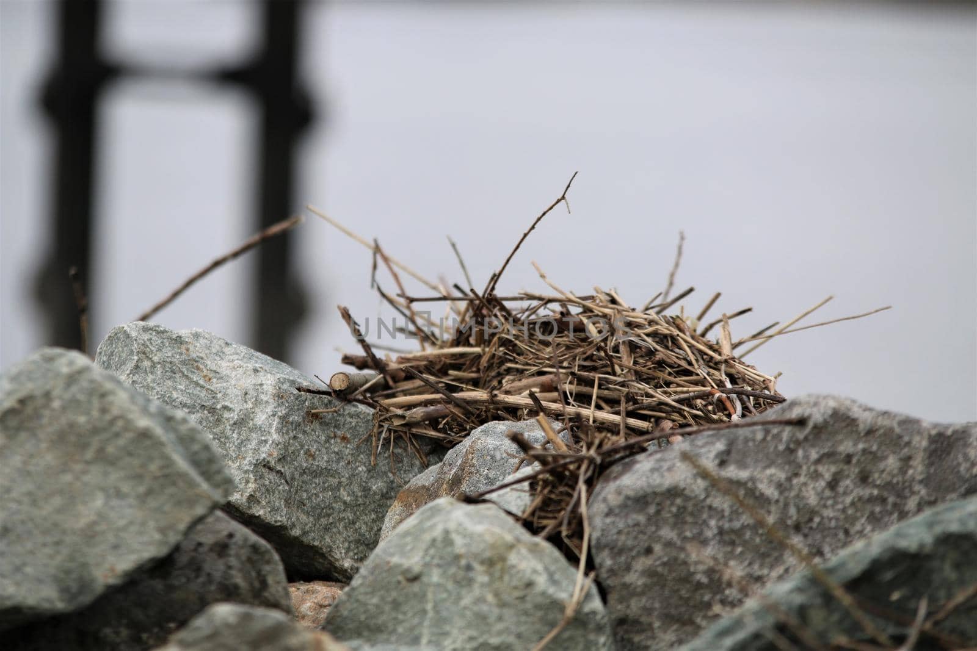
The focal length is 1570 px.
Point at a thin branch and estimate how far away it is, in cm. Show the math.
Pixel: (220, 262)
Edge pixels: (136, 318), (300, 215)
Size in pixels = sqrt((300 - 136)^2 + (318 - 215)^2) = 194 px
Actual size ≈ 22.6 cm
Distance from the camera = focal length * actual size / size in pixels = 1570 * 22.6 / 194 = 182.9 cm
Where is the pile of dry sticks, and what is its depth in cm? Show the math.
Pixel: (554, 377)
Edge pixels: (300, 390), (781, 397)
Size in pixels = sqrt((781 - 300)^2 + (397 - 390)^2) = 481 px
Actual size ≈ 52.3 cm
Distance from the camera = focal length * actual size / size in pixels = 1570 * 52.3 / 481 = 170.7 cm
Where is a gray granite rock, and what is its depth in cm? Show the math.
Pixel: (272, 442)
Edge pixels: (125, 325), (377, 539)
Size in pixels = sqrt((377 - 125)^2 + (539 - 325)^2) = 331 px
Actual size ≈ 34.1 cm
Distance from the camera = focal length * actual size / size in pixels = 1570 * 34.1 / 331 = 161.7 cm
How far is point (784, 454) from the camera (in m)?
1.356
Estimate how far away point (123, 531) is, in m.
1.251
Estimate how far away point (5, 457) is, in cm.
125.5
